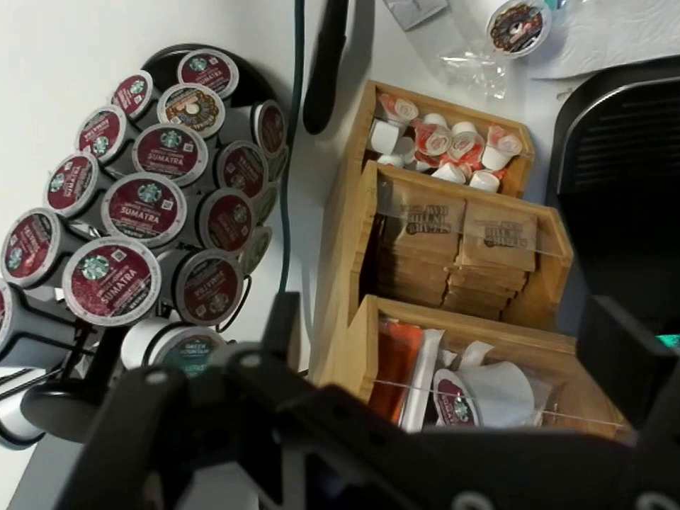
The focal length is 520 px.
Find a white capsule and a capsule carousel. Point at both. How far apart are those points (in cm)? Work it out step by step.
White capsule: pixel (494, 392), depth ≈ 30.9 cm
Capsule carousel: pixel (146, 205), depth ≈ 32.8 cm
Offset in the image plane ≈ 24.2 cm
Depth offset = 32.8 − 30.9 = 1.9 cm
Distance = √(offset in the image plane² + depth offset²) = √(24.2² + 1.9²) = 24.3 cm
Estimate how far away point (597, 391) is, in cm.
34.1
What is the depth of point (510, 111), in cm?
52.3
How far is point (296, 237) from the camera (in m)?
0.66
